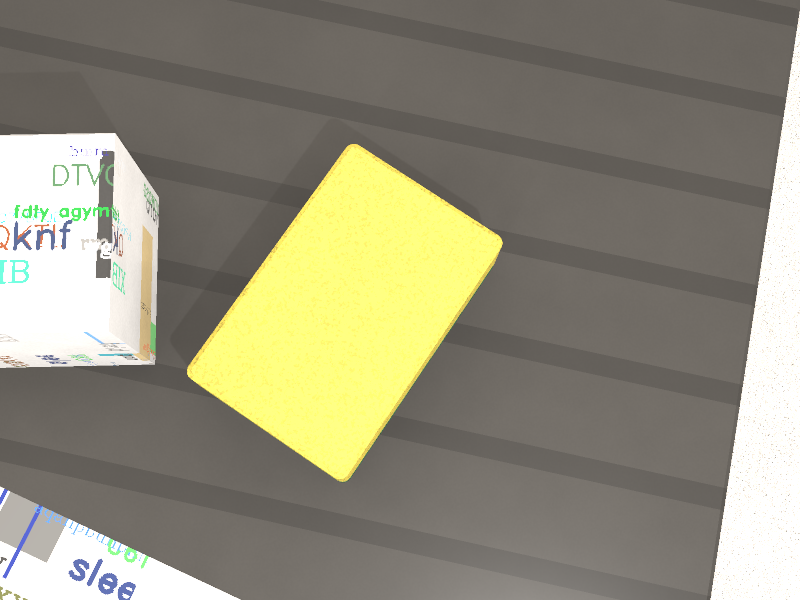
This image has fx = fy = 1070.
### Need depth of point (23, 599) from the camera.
~39.4 cm

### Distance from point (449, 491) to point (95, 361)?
~14.2 cm

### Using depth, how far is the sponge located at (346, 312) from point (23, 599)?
~16.0 cm

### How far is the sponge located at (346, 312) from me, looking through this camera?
~38.3 cm

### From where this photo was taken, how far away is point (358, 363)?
~38.0 cm

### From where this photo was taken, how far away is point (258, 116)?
~43.5 cm

